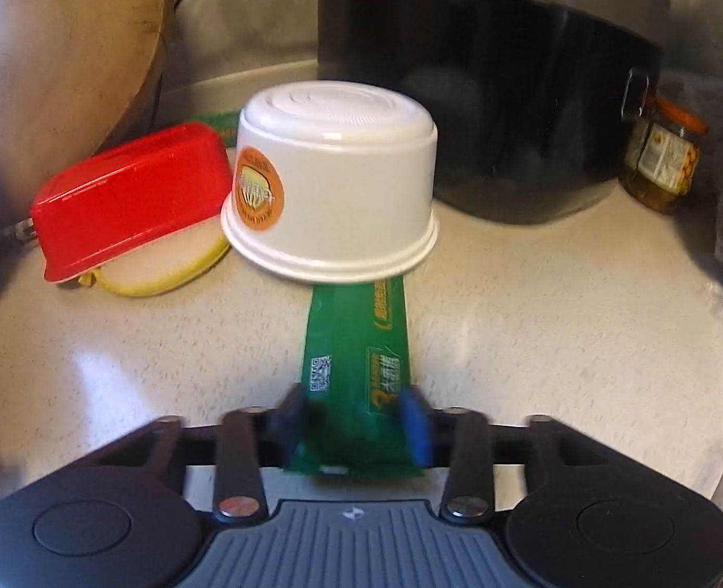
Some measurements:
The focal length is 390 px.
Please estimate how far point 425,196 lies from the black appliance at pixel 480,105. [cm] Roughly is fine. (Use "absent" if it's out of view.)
approx. 9 cm
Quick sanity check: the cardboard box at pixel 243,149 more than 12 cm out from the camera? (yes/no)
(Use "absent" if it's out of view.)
absent
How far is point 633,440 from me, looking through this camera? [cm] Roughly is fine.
approx. 18 cm
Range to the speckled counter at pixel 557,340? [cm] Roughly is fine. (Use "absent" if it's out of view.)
approx. 23 cm
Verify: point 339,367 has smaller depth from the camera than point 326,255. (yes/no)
yes
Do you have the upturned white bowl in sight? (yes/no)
yes
